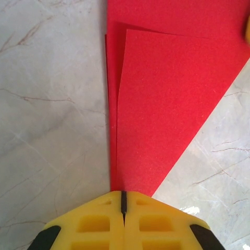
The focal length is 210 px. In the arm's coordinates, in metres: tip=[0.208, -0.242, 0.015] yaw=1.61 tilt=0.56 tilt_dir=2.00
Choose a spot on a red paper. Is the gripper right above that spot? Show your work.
Red paper: pixel (167, 104)
Spot straight below the gripper: (121, 200)
Error right in the picture: about 0.023 m
Error up in the picture: about 0.042 m
Picture right, in the arm's axes = (cos(yaw), sin(yaw)) = (cos(1.61), sin(1.61)) = (-0.039, 0.999)
Picture up, in the arm's axes = (-sin(yaw), cos(yaw)) = (-0.999, -0.039)
Move = error right * picture right + error up * picture up = 0.023 * (-0.039, 0.999) + 0.042 * (-0.999, -0.039) = (-0.043, 0.021) m
Target = tip + move = (0.208, -0.242) + (-0.043, 0.021) = (0.165, -0.221) m
Length of the move = sqrt((-0.043)^2 + 0.021^2) = 0.048 m
Lined up (within 0.02 m)? 0.048 >= 0.02, so no
